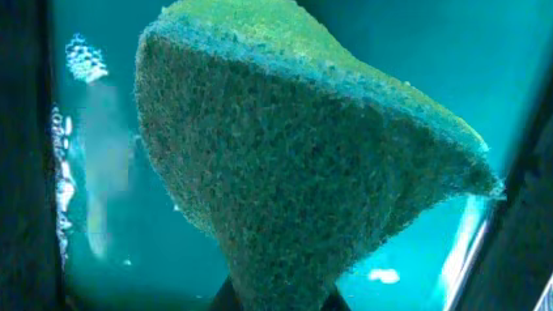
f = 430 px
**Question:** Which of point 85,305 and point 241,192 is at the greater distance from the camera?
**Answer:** point 85,305

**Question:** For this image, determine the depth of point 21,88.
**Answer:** approximately 14.2 cm

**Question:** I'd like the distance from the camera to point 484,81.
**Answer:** approximately 15.1 cm

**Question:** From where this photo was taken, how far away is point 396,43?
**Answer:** approximately 14.7 cm

